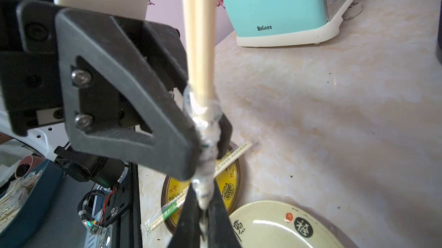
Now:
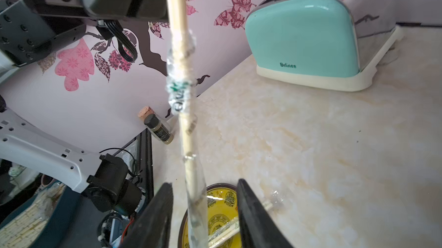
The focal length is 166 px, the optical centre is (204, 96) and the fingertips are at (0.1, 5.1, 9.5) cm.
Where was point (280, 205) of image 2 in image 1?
[259, 146]
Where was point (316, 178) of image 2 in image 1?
[292, 117]
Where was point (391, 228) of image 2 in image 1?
[356, 141]
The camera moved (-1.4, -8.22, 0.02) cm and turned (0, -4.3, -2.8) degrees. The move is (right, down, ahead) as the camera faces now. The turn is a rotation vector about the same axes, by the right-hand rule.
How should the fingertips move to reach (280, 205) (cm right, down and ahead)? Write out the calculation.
In image 1: (259, 146)
Lens distortion: small, but non-square pixels can throw off triangulation
Depth: about 27.0 cm
Right of the camera: about 12.4 cm
Down from the camera: about 16.6 cm
Offset = (right, down, depth) - fingertips = (12.4, 16.6, 27.0) - (0.1, 5.1, 9.5) = (12.3, 11.5, 17.5) cm
Would closing now pinch that exact spot? no
